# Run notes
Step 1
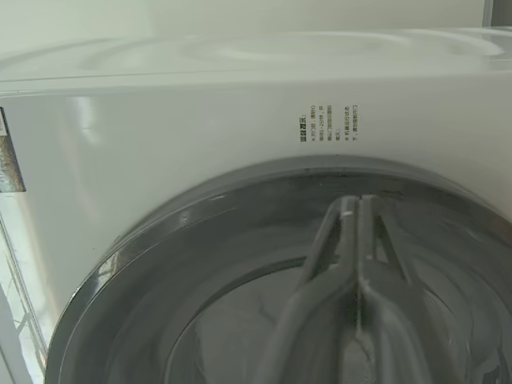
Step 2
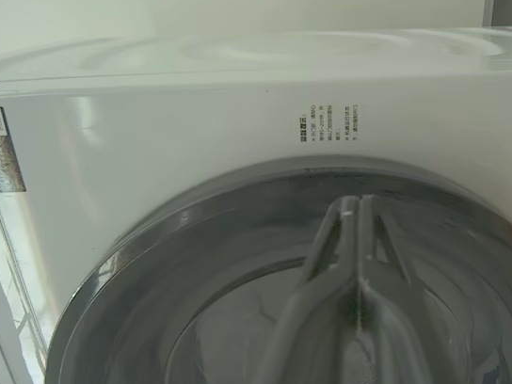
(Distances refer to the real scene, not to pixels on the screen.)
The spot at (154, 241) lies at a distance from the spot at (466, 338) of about 30.9 centimeters.
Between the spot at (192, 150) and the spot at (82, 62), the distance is 19.7 centimeters.
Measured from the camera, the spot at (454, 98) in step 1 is 36.1 centimeters away.
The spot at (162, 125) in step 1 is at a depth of 39.3 centimeters.
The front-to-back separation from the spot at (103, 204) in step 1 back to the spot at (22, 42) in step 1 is 57.3 centimeters.
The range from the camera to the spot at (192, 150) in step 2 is 39.8 centimeters.
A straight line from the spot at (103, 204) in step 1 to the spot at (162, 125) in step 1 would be 8.6 centimeters long.
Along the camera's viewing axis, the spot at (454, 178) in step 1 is 38.4 centimeters out.
